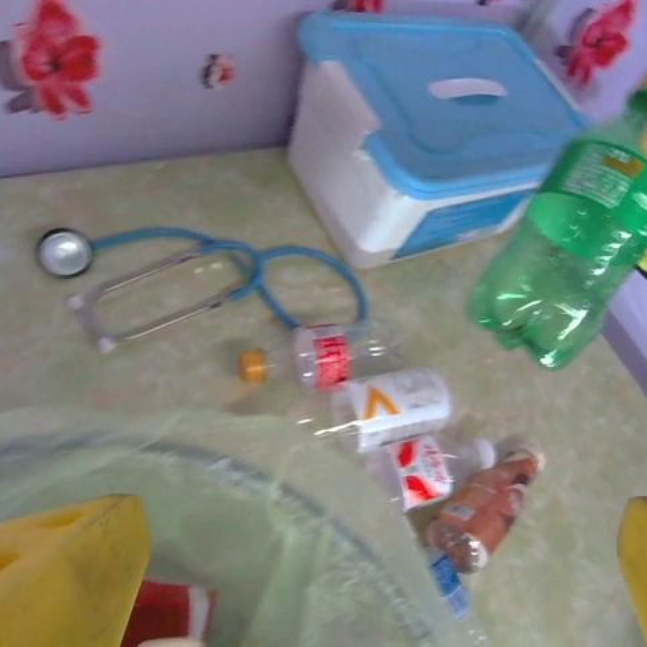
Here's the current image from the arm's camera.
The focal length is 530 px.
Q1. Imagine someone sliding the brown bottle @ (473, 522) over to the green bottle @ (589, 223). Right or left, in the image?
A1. right

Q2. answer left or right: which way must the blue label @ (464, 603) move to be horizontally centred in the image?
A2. left

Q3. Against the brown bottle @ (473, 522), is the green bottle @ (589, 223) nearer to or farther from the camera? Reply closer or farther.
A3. closer

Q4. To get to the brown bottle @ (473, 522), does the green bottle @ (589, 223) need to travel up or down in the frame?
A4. down

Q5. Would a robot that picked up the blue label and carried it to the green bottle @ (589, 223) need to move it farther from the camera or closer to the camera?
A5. closer

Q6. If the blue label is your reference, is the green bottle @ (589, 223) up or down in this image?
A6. up

